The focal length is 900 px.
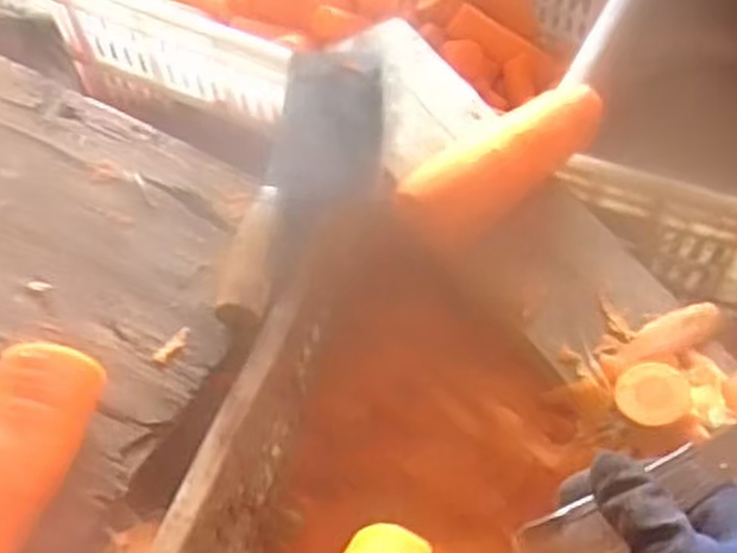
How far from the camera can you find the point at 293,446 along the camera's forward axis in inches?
26.13

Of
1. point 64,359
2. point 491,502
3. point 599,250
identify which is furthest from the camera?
point 491,502

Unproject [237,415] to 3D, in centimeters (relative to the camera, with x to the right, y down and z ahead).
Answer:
(-7.9, 8.5, 56.1)

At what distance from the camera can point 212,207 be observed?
2.085 feet

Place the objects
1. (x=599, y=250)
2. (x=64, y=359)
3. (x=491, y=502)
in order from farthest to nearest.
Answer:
(x=491, y=502)
(x=599, y=250)
(x=64, y=359)

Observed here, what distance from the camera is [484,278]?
577 millimetres

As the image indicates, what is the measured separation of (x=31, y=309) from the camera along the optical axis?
59.7 cm

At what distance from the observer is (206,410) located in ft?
1.823

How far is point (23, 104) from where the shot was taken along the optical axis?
690 millimetres

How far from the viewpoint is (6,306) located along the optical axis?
0.598 meters

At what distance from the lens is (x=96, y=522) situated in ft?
1.713

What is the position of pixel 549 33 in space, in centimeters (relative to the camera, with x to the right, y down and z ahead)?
(20.3, -27.2, 98.5)

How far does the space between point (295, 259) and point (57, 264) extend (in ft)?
0.511

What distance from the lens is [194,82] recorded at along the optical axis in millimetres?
857

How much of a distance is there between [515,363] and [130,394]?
1.013 feet

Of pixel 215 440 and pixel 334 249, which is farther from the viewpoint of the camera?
pixel 334 249

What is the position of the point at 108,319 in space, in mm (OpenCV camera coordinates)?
(-164, 27, 592)

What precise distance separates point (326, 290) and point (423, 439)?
12.8cm

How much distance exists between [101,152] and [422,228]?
251mm

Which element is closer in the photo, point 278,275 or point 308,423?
point 278,275

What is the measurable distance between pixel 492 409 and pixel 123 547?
0.285m

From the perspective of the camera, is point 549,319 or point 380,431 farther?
point 380,431

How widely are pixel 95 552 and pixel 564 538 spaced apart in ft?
0.875
